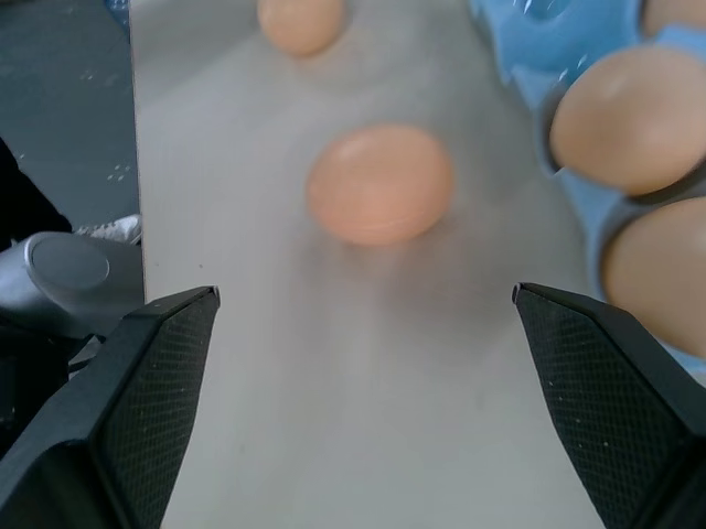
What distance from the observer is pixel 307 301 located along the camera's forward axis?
6.56 inches

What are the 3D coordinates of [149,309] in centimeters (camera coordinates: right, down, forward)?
(-3.7, 0.9, 8.1)

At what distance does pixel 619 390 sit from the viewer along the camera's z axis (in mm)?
66

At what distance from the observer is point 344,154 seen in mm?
136

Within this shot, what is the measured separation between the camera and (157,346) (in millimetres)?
70

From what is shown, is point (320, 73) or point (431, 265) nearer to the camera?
point (431, 265)

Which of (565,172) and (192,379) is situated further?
(565,172)

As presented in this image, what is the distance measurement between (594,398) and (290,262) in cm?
12.4

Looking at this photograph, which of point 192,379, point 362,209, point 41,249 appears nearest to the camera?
point 192,379

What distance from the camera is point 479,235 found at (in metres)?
0.158

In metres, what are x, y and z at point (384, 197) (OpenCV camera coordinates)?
(0.012, -0.020, 0.134)

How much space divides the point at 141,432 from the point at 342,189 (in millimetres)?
91

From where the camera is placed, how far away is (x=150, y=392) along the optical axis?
6.7 centimetres

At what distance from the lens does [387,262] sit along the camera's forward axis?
6.45 inches

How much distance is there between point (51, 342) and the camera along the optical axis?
0.308m

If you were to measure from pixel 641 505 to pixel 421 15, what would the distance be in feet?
0.779

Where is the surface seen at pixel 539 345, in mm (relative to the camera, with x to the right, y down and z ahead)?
(42, 18, 93)

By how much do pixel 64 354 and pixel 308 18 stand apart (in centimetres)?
27.9

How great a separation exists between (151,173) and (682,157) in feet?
0.740

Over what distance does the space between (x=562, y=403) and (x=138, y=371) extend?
0.246 feet

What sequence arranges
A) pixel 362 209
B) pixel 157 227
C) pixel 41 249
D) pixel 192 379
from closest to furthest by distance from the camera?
pixel 192 379, pixel 362 209, pixel 157 227, pixel 41 249

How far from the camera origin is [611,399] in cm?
6.7
